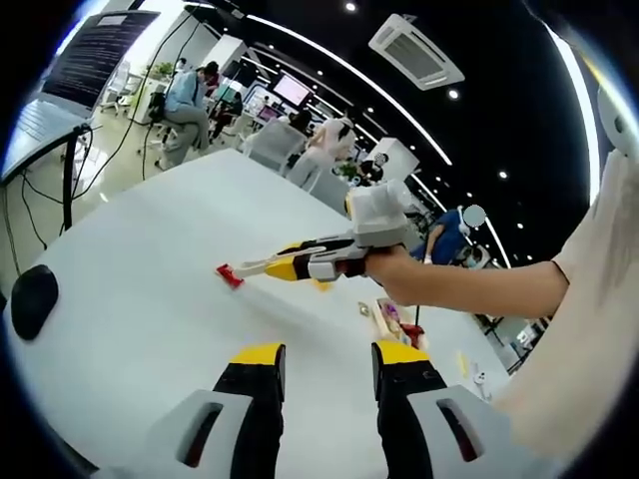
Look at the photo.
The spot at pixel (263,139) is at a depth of 173.9 cm.
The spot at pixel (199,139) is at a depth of 174.0 cm.
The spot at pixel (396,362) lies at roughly 7.2 cm from the camera.
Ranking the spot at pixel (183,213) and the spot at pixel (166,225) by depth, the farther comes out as the spot at pixel (183,213).
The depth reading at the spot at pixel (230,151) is 89.3 cm.
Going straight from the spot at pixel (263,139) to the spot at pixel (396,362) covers 205.5 cm.
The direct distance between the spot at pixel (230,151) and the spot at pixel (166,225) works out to 75.4 cm.
